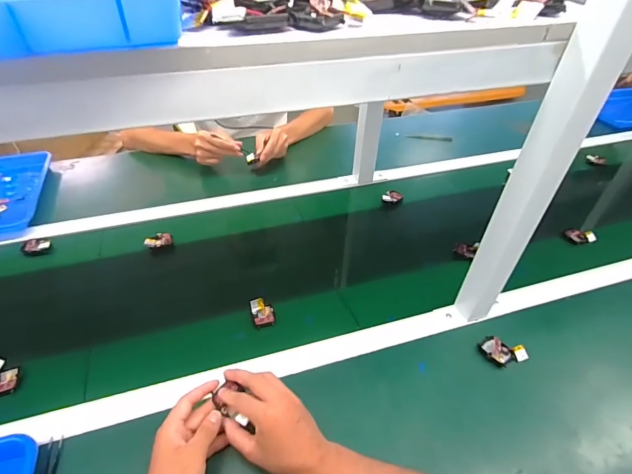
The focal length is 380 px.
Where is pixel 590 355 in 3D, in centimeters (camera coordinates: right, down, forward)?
(42.1, 18.4, 57.7)

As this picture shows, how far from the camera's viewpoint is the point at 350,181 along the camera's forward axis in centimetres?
90.3

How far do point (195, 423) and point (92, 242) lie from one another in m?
0.463

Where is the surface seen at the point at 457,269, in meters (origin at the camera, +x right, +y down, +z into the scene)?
(0.261, 0.063, 0.702)

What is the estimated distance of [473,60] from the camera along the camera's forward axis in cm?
35.7

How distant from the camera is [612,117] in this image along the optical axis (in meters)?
1.192

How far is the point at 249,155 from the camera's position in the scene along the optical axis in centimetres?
90.6

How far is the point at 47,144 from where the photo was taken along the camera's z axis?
202.5cm

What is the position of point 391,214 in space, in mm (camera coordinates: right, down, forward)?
(173, -49, 883)

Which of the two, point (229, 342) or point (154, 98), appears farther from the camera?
point (229, 342)

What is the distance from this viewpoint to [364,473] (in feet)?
1.238

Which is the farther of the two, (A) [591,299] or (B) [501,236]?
(A) [591,299]

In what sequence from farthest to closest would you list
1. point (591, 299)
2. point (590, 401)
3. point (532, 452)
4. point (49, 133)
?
point (591, 299) > point (590, 401) > point (532, 452) > point (49, 133)

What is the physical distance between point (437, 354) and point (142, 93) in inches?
19.14

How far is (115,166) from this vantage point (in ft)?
3.137

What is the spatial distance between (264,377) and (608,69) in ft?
1.549

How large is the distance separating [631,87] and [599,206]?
43.9 centimetres

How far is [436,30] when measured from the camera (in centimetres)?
33.6

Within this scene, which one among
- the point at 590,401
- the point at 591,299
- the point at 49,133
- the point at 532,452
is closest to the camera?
the point at 49,133

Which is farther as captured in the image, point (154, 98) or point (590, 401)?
point (590, 401)

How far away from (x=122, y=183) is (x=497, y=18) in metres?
0.861

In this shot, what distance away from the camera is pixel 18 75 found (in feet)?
0.815

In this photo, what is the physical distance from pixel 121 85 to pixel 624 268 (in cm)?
134.1
